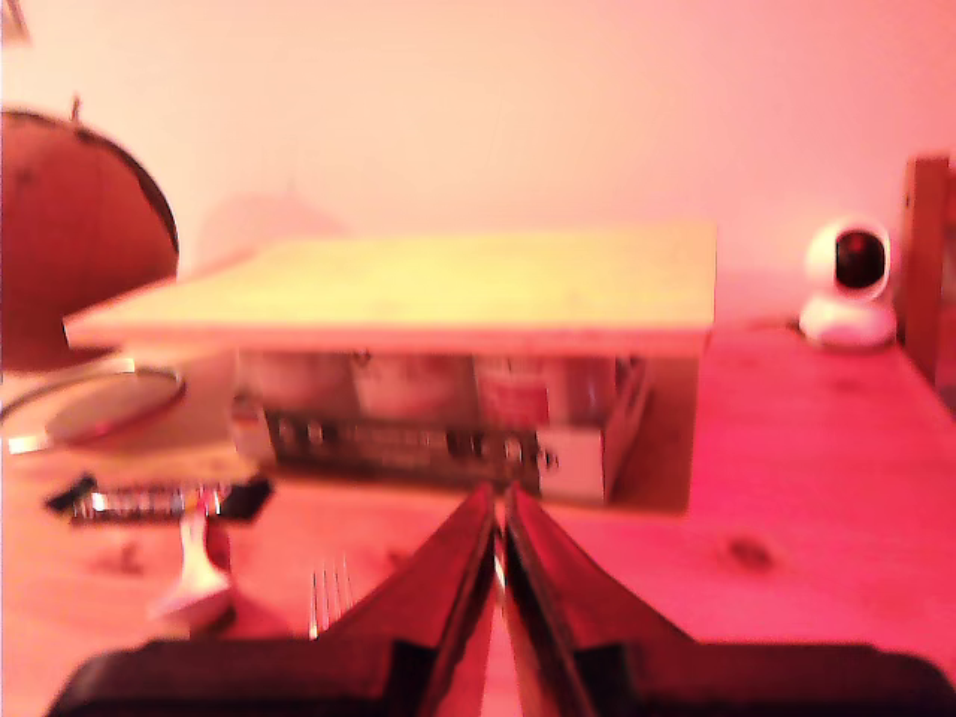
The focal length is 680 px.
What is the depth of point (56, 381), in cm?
82.1
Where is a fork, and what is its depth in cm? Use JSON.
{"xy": [336, 589], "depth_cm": 41.4}
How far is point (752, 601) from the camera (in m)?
0.373
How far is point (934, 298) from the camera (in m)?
0.648
